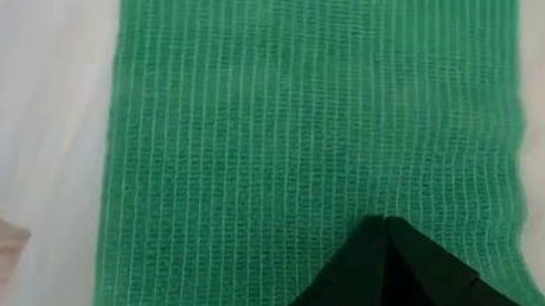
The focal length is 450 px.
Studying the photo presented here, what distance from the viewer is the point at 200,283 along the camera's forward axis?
95 mm

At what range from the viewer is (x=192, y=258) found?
0.094 m

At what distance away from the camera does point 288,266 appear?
0.095 m

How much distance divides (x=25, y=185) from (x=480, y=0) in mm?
112

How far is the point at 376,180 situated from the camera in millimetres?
95

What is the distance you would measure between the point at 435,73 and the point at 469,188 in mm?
26

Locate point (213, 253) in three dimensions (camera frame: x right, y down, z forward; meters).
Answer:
(-0.012, 0.021, 0.094)

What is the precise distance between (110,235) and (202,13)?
0.163 ft

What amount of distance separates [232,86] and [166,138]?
17mm

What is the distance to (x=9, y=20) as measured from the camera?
111 millimetres

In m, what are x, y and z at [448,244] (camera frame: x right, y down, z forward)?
(0.038, 0.020, 0.094)

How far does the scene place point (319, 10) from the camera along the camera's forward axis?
0.098 metres

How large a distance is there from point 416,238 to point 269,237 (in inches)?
1.20

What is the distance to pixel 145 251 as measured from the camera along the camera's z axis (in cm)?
9.5

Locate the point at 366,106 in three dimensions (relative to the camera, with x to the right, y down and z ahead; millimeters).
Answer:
(20, -10, 96)

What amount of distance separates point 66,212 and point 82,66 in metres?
0.034

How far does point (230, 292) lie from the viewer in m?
0.095

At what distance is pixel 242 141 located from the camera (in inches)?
3.75
